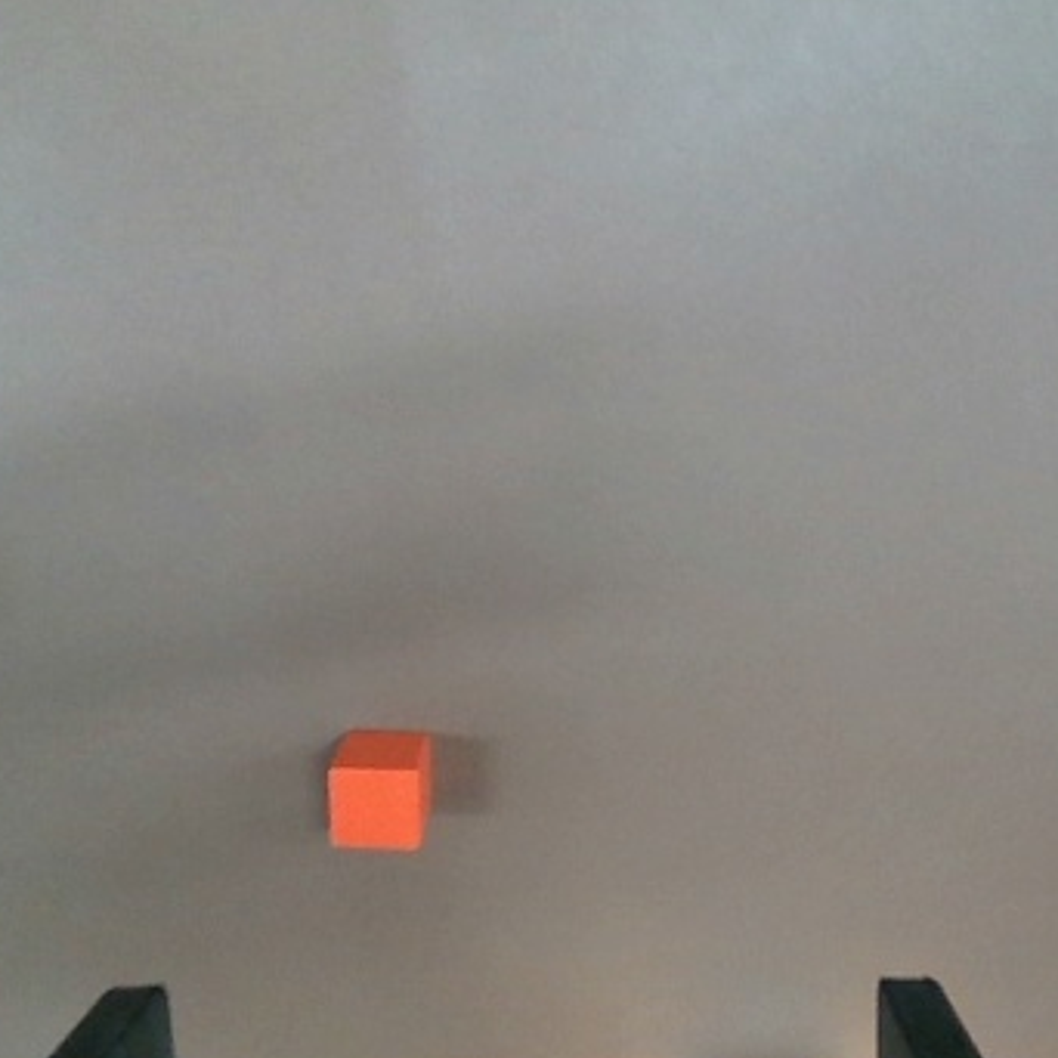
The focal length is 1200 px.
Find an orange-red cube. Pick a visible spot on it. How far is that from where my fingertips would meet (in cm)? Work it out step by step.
Where the fingertips would meet: pixel (525, 1000), depth ≈ 16.4 cm
Orange-red cube: pixel (382, 774), depth ≈ 65.8 cm
Ahead = object depth - fingertip depth = 65.8 - 16.4 = 49.4 cm
Right of the fingertips ≈ -11.1 cm
Down from the fingertips ≈ 5.6 cm
Straight-line distance = √(ahead² + right² + down²) = √(49.4² + (-11.1)² + 5.6²) = 50.9 cm
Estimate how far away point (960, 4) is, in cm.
58.0
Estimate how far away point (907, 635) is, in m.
0.682
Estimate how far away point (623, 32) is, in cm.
58.6
